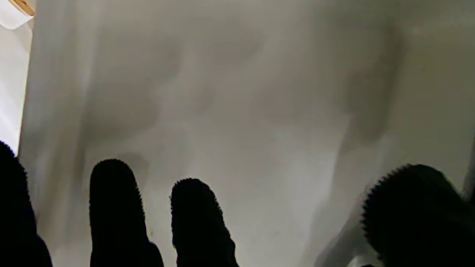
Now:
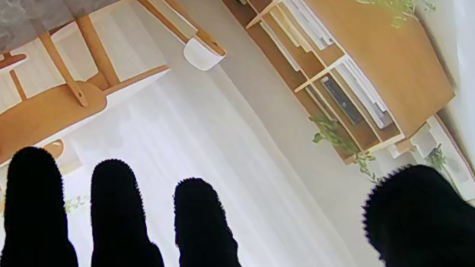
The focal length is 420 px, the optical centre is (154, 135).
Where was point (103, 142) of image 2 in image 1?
out of view
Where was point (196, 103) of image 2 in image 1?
out of view
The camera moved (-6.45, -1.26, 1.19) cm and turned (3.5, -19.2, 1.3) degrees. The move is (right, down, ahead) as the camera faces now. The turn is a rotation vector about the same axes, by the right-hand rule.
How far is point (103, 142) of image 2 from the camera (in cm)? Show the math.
Match in image 1: out of view, so can't triangulate
Estimated depth ≈ 49.9 cm
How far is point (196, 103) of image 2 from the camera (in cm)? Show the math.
Match in image 1: out of view, so can't triangulate
Estimated depth ≈ 53.3 cm
